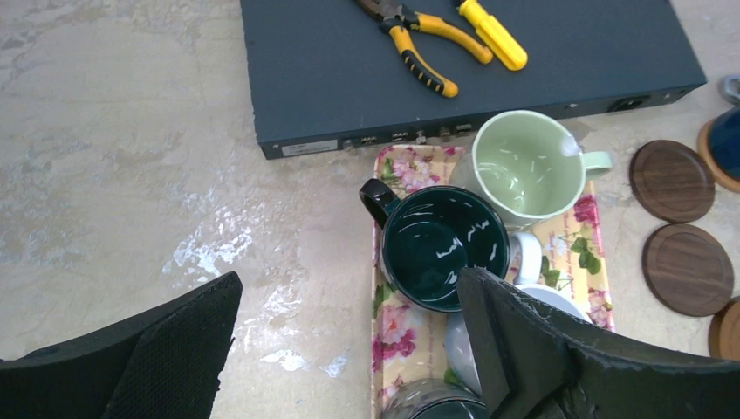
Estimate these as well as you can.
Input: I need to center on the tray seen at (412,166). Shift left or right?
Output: right
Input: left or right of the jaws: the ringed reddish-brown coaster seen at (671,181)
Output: right
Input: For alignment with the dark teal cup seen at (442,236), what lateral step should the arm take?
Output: right by 6.6 cm
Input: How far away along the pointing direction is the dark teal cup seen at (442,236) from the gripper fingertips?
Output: around 12.4 cm
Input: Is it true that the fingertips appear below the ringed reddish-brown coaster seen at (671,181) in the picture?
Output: yes
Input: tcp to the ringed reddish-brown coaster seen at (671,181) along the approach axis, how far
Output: around 19.9 cm
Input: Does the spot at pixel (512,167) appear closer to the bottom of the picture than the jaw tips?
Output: no
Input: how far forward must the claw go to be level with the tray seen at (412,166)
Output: around 19.7 cm
